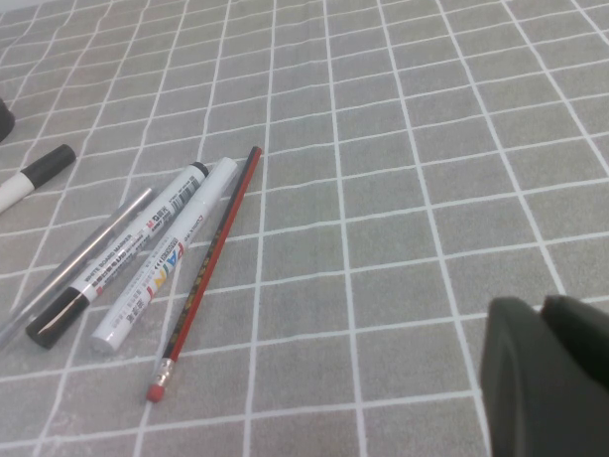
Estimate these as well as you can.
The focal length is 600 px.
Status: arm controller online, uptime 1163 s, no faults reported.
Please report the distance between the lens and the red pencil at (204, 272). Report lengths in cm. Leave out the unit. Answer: 32.3
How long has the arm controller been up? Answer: 1163 s
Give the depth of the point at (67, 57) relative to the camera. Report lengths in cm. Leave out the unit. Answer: 59.8
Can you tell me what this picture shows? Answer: Several markers and a pencil lie on the left side of a tiled surface, with a dark shape at the lower right edge.
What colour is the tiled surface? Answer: Grey, with lighter lines
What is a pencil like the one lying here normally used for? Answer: It is normally used for writing or drawing on paper.
